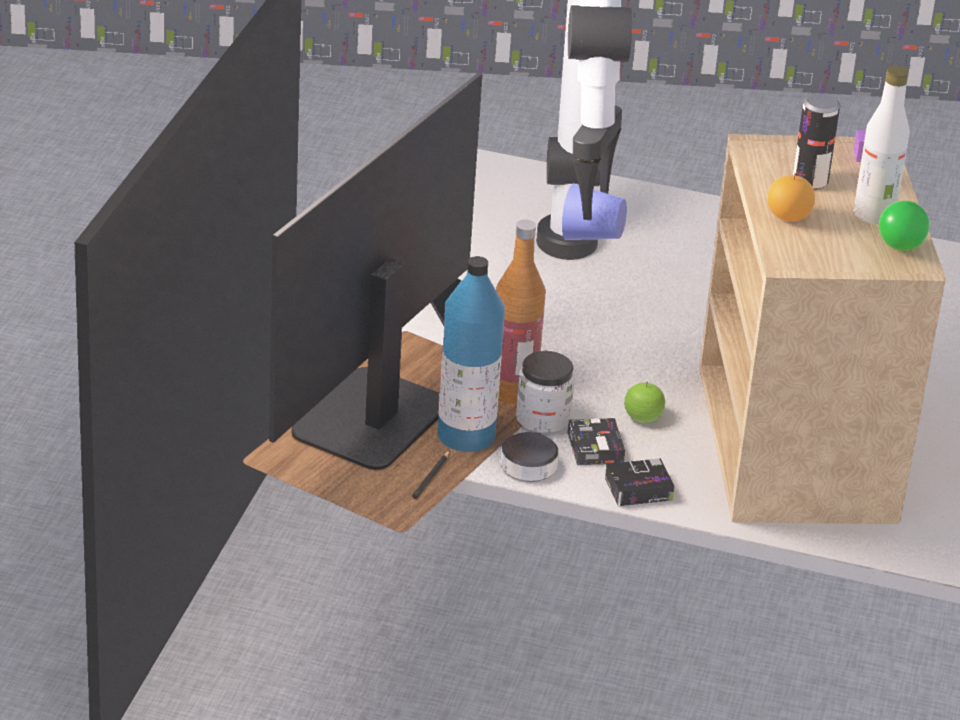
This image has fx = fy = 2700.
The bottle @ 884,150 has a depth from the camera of 12 ft.
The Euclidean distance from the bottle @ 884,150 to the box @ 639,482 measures 2 ft.
